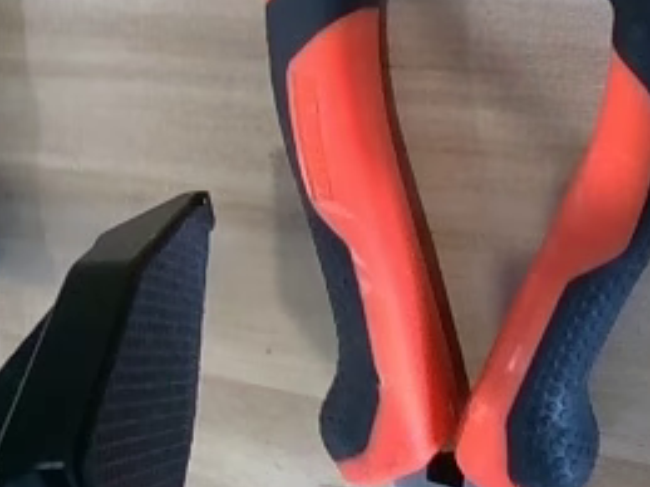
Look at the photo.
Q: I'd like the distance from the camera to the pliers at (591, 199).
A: 12.7cm.
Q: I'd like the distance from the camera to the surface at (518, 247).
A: 14.8cm.
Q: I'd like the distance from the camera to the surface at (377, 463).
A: 15.0cm.
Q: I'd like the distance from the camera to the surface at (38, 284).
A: 19.3cm.
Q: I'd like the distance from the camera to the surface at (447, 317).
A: 15.1cm.
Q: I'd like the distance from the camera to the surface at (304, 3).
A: 13.3cm.
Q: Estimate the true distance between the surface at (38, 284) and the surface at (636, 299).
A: 11.1cm.
